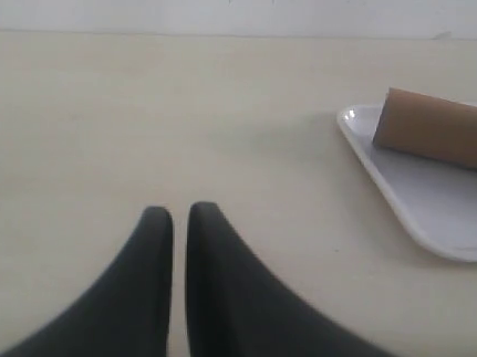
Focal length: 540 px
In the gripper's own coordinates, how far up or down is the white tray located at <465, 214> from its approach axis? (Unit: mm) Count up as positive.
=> -131
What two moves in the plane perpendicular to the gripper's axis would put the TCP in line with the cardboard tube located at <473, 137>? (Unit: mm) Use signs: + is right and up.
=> 217, -82
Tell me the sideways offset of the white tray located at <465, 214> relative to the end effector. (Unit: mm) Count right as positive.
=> 206
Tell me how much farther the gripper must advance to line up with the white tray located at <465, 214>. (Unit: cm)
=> 25.0
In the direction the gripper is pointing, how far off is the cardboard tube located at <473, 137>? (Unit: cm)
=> 27.9
